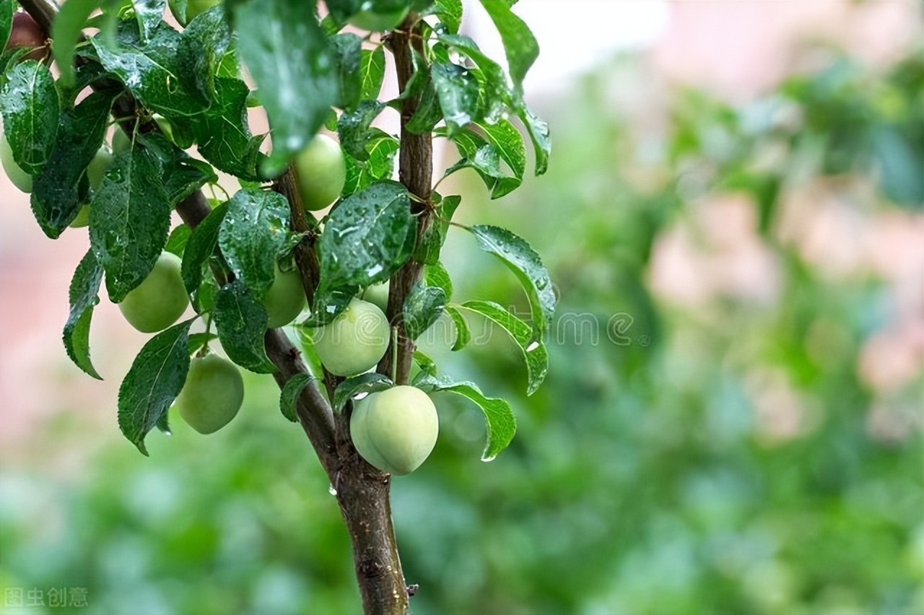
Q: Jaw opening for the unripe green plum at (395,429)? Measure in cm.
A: Around 3.4 cm.
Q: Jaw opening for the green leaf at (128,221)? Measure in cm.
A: Around 3.1 cm.
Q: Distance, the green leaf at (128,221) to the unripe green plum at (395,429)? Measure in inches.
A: Around 5.1 in.
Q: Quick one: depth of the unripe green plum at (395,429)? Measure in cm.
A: Around 59.1 cm.
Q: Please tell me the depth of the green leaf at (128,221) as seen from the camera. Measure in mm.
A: Around 582 mm.
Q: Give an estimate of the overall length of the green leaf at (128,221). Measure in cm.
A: Around 6.0 cm.
